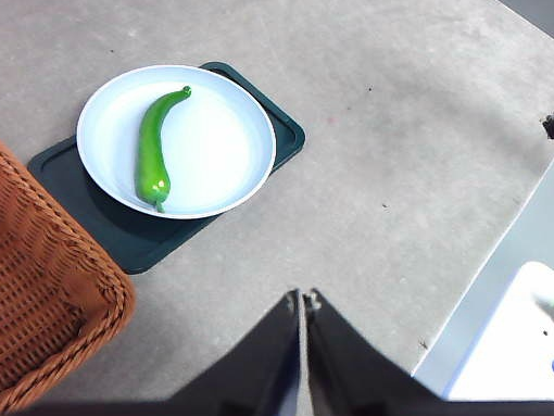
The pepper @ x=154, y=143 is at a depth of 52 centimeters.
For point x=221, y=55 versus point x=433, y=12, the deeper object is point x=433, y=12.
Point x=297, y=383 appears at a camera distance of 12 centimeters.
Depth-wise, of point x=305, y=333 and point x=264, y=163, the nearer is point x=305, y=333.
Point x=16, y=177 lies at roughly 43 centimeters from the camera.
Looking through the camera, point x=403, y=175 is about 60 centimeters away.
